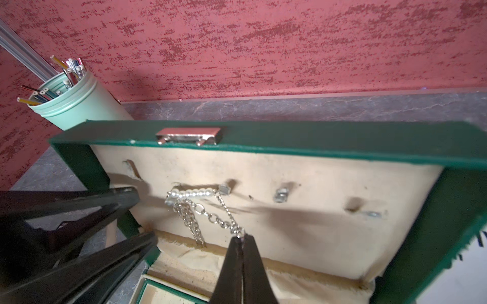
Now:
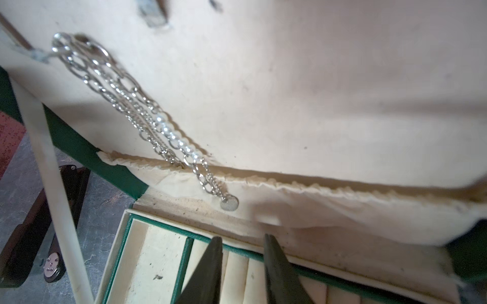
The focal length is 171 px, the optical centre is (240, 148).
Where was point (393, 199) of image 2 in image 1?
[327, 284]
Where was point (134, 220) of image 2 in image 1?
[148, 284]
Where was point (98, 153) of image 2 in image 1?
[139, 229]
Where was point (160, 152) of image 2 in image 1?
[191, 236]
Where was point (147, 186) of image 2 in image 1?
[159, 253]
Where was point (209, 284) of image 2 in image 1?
on the gripper
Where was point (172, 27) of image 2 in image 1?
[230, 197]
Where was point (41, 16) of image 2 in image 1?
[161, 174]
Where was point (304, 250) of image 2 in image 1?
out of view
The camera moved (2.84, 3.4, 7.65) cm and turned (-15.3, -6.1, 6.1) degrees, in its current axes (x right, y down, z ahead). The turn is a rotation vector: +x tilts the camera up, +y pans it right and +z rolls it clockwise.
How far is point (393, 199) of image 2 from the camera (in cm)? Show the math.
Same point in image 1: (327, 284)
Lens distortion: small, but non-square pixels can throw off triangulation
Depth ≈ 7.2 cm
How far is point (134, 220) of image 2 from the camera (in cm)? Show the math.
Same point in image 1: (148, 284)
Lens distortion: small, but non-square pixels can throw off triangulation
Depth ≈ 15.6 cm
